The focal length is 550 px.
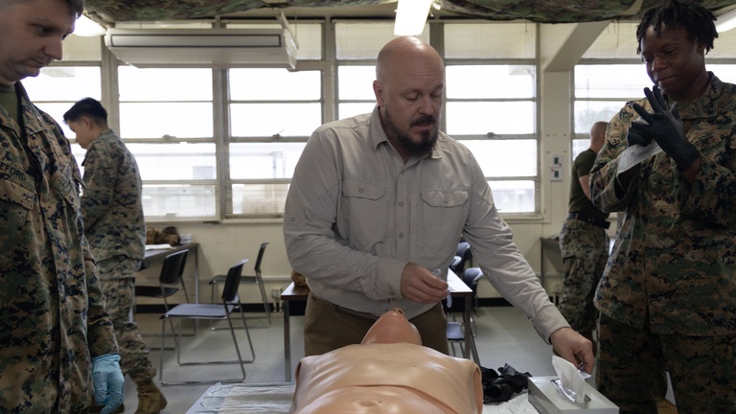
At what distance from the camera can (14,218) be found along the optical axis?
1158 millimetres

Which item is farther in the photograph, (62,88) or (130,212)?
(62,88)

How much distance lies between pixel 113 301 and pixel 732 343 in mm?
3163

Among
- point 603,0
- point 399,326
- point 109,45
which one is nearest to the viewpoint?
point 399,326

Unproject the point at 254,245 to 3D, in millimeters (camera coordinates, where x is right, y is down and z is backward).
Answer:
(-1241, 421, -6162)

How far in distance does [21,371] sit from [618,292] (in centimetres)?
156

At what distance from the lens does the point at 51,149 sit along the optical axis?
1337 mm

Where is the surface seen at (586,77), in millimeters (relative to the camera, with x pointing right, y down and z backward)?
(2539, -1512, -6191)

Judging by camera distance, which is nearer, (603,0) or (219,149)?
(603,0)

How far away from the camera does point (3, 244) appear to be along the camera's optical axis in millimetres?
1145

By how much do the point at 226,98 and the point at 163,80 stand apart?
27.8 inches

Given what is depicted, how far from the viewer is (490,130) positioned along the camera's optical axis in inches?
246

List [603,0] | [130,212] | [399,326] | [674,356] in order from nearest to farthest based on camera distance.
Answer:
[399,326]
[674,356]
[603,0]
[130,212]

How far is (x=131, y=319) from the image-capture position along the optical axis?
3484mm

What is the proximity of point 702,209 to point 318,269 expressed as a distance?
1.10 meters

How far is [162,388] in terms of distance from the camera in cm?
387

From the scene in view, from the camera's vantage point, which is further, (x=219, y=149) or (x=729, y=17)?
(x=219, y=149)

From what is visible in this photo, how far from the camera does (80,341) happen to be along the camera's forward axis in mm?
1353

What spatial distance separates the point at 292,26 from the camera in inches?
246

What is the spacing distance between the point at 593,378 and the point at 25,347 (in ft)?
5.73

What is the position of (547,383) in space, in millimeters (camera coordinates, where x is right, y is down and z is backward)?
(499, 489, -1515)

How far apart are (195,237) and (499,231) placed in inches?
198

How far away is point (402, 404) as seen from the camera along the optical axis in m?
0.87
